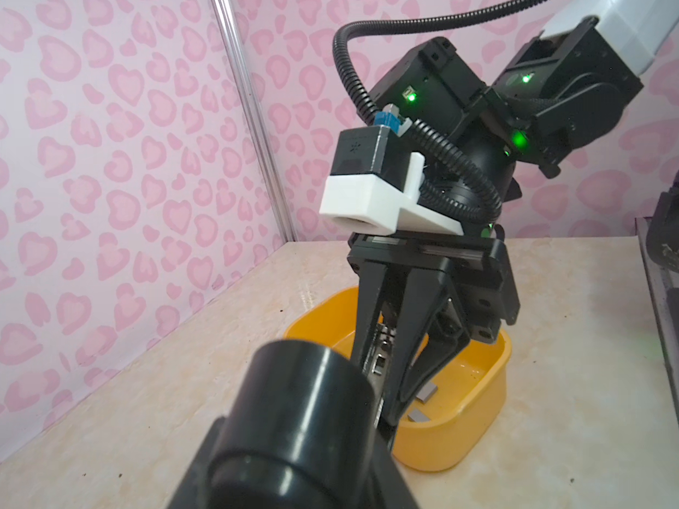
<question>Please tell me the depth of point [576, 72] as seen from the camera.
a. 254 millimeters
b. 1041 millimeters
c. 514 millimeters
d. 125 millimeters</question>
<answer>a</answer>
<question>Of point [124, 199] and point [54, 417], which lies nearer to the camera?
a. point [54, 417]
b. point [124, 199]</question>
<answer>a</answer>
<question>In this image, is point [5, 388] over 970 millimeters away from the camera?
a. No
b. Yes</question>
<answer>a</answer>
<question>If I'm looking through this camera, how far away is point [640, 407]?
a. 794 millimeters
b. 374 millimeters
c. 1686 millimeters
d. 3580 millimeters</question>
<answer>b</answer>
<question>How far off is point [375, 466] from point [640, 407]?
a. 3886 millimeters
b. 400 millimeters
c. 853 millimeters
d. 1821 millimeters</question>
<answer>b</answer>
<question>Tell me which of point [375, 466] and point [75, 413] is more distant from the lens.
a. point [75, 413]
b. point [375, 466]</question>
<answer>a</answer>
